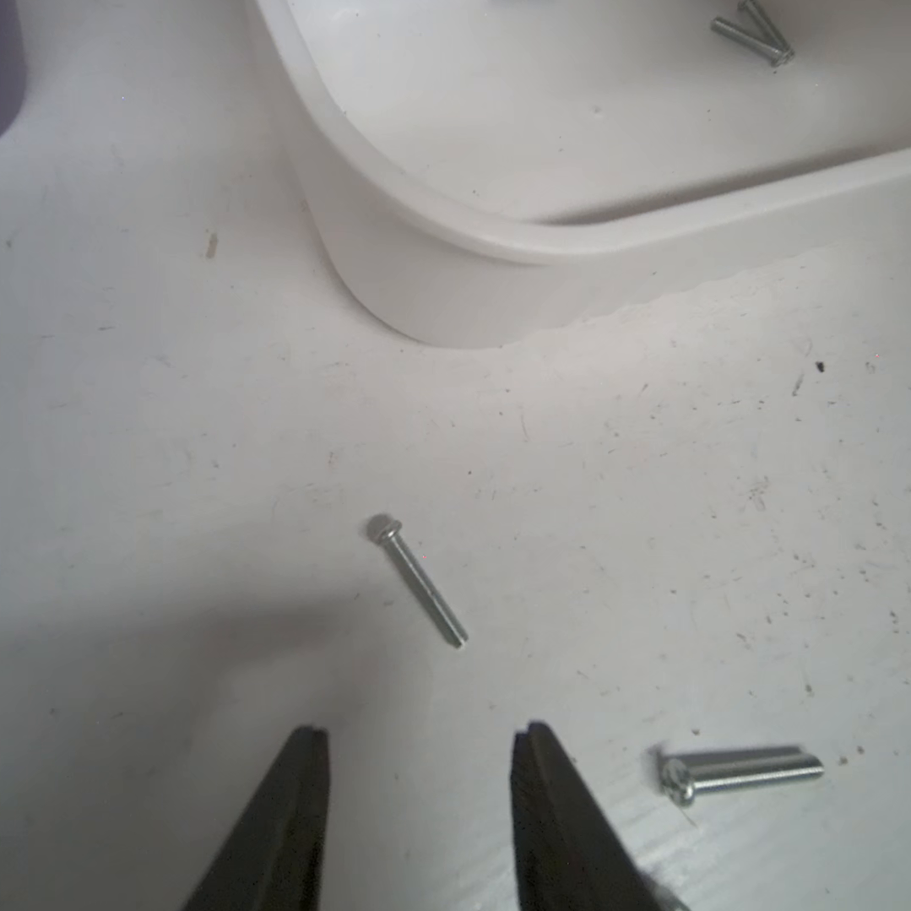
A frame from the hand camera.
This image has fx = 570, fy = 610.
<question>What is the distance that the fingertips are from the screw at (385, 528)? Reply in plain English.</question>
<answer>Looks like 5.9 cm.</answer>
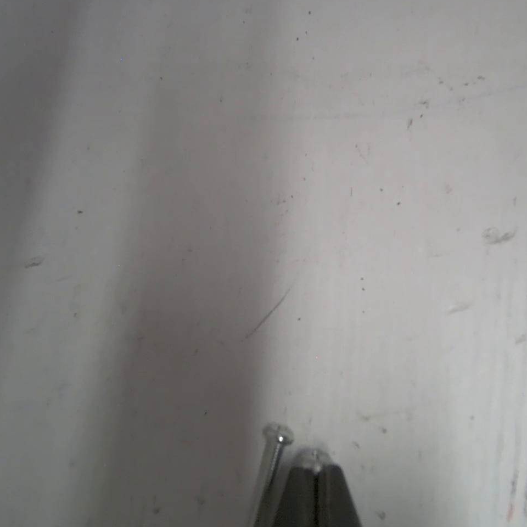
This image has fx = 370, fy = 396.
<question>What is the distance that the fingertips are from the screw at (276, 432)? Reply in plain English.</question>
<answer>Looks like 1.7 cm.</answer>
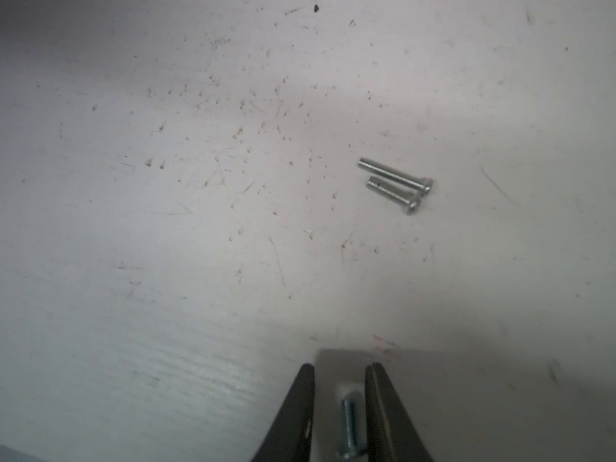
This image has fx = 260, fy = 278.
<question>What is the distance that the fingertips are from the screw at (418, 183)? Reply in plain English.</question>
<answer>Looks like 7.7 cm.</answer>
